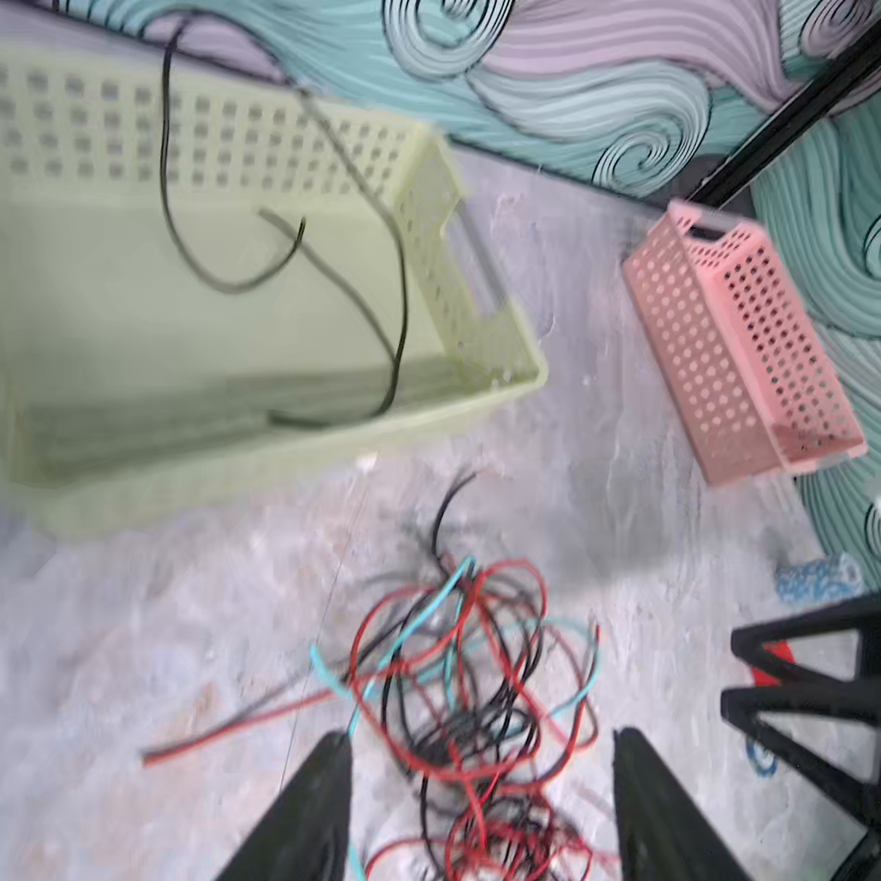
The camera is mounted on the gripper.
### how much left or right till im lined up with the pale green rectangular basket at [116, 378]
Left by 20.2 centimetres.

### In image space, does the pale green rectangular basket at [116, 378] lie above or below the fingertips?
Above.

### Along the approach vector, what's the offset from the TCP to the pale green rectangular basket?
~20.9 centimetres.

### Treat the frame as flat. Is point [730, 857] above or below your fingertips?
Below.

